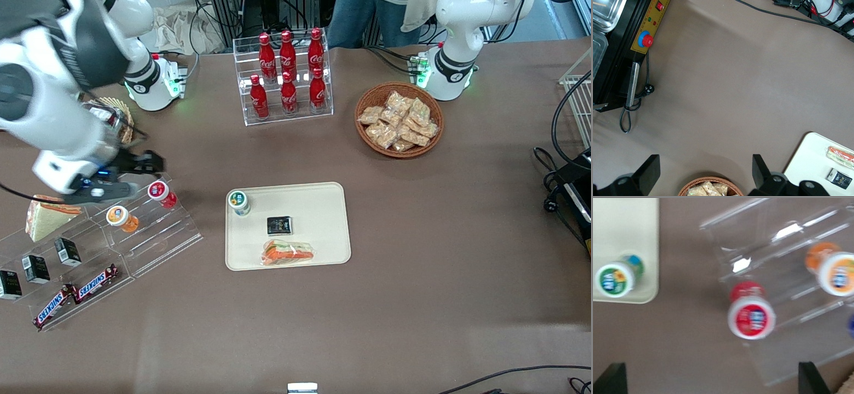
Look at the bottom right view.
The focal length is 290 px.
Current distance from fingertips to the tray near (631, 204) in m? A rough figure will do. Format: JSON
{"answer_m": 0.41}
